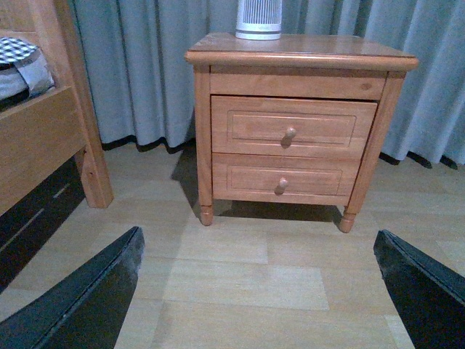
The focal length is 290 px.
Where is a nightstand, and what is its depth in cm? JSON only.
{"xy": [294, 109], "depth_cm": 63.5}
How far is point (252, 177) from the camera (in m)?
0.73
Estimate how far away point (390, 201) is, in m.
0.98
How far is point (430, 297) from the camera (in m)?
0.08
